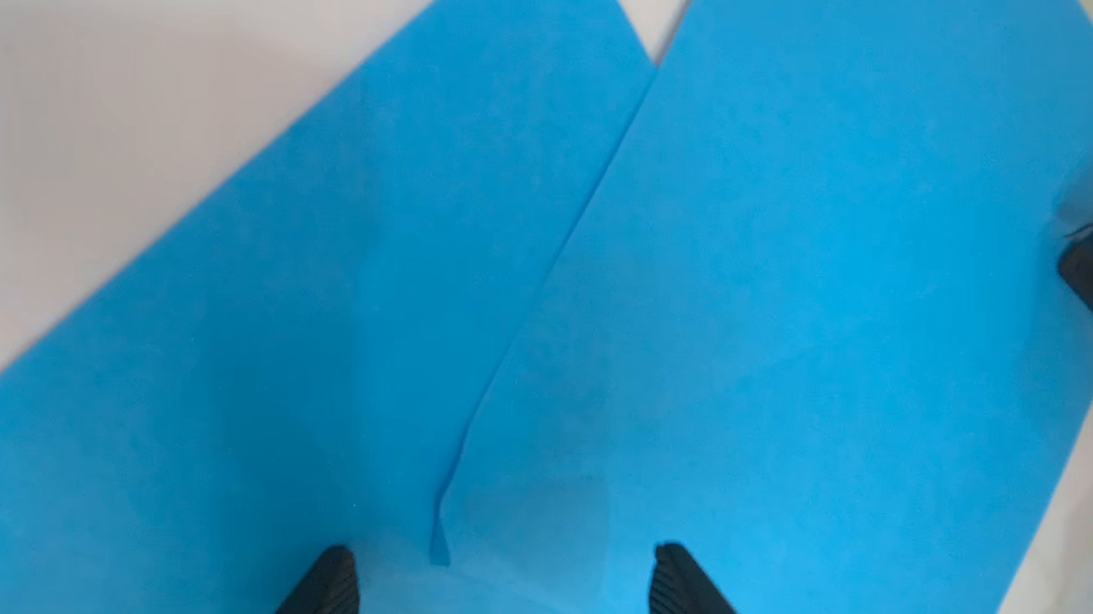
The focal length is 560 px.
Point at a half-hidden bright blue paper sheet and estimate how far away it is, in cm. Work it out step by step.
Location: (19, 609)
Edges: (102, 289), (323, 546)
Size in pixels = √((323 - 102)² + (546 - 289)²) = 339 px
Actual size ≈ 5.0 cm
Distance = focal length × actual size / size in pixels = 560 × 5.0 / 339 = 8.3 cm
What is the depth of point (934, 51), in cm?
13.1
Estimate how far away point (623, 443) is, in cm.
11.1
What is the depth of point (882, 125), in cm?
12.7
